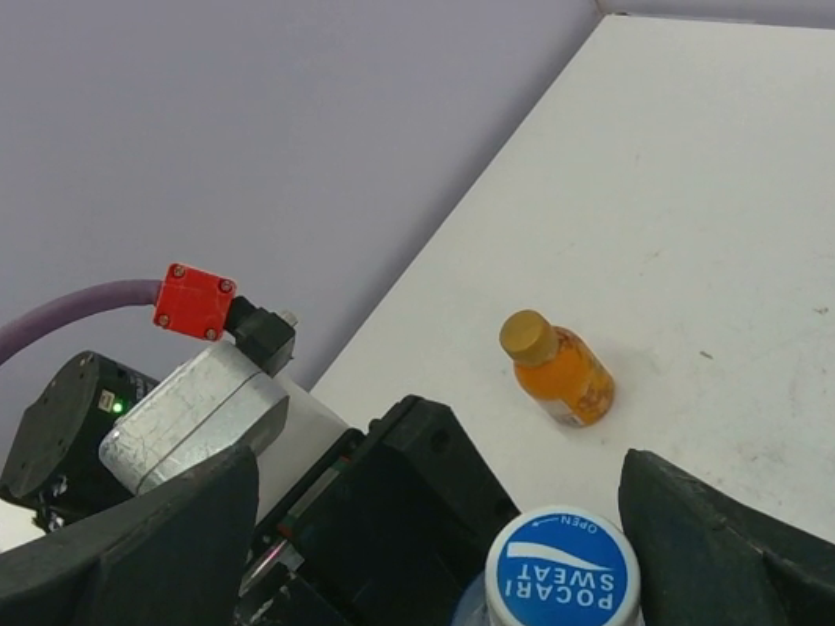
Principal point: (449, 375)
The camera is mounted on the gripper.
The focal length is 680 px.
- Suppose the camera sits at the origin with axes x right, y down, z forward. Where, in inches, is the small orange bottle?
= (3.5, 0.1, 21.5)
